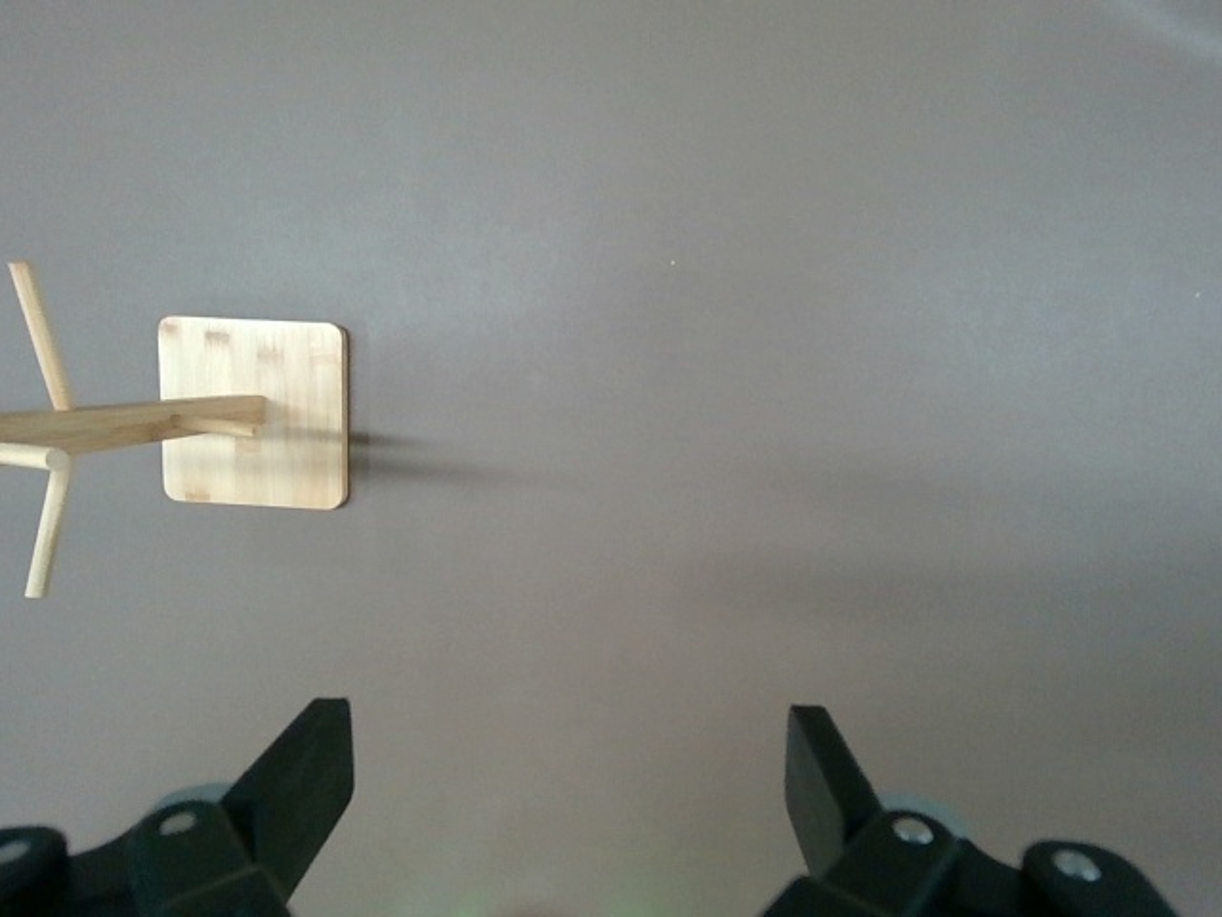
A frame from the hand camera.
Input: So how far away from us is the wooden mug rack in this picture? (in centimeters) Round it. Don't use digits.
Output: Sixty centimetres.
